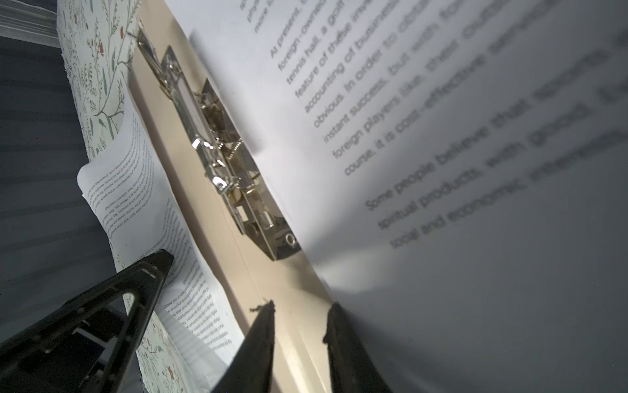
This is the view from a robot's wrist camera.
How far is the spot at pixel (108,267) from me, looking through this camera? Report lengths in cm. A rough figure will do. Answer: 49 cm
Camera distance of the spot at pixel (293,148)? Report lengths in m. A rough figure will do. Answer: 0.09 m
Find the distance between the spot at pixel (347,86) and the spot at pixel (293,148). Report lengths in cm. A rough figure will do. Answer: 3 cm
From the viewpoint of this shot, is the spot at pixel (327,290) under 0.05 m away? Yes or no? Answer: No
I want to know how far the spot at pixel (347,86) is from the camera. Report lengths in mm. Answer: 69 mm
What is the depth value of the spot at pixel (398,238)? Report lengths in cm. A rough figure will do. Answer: 7 cm
